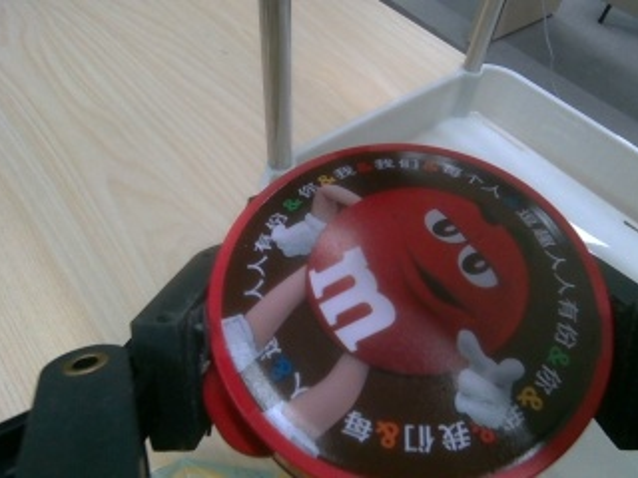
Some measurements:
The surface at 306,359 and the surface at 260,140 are 11.6 in apart.
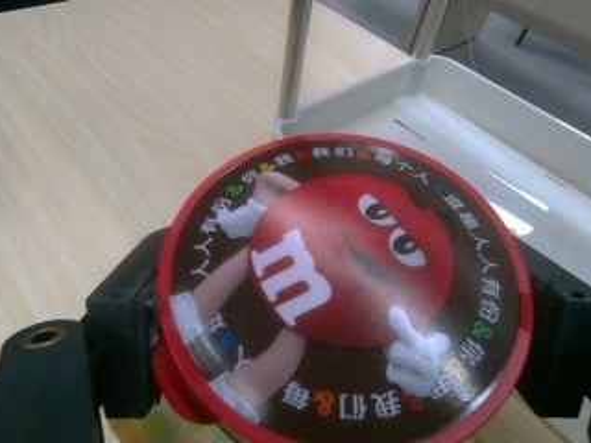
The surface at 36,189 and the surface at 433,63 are 13.7 in apart.
